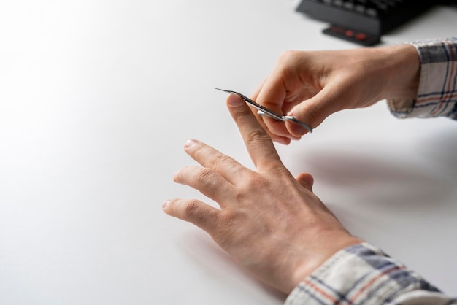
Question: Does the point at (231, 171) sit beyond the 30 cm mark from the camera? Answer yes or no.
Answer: Yes.

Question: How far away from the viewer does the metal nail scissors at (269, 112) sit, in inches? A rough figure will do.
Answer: About 30 in from the camera.

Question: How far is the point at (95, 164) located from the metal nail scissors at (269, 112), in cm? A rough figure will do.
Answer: Around 16 cm.

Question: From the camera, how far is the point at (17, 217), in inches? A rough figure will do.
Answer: The point at (17, 217) sits about 29 in away.

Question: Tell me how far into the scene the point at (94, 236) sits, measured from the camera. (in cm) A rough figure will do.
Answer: 72 cm.

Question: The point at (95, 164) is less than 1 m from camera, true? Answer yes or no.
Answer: Yes.

